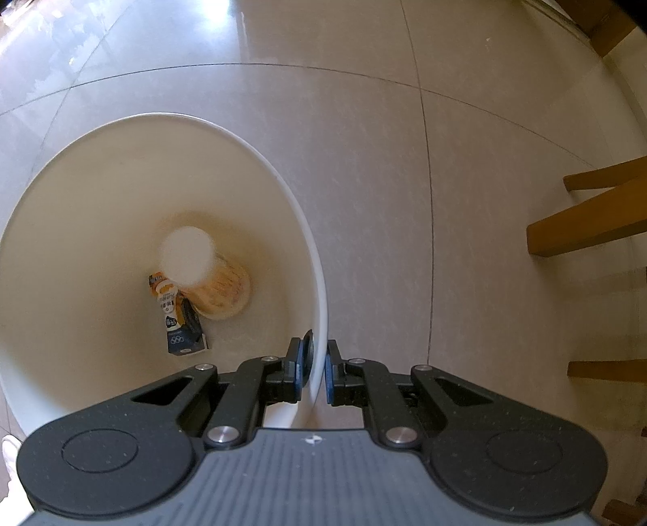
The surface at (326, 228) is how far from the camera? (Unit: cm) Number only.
37.6
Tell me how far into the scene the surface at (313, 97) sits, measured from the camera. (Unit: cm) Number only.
42.2
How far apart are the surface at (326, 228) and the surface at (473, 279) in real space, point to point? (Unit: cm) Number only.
21.9
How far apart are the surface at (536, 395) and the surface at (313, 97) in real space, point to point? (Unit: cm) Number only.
60.1
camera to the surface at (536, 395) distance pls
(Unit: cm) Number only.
36.7
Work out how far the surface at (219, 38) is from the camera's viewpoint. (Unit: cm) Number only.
43.9
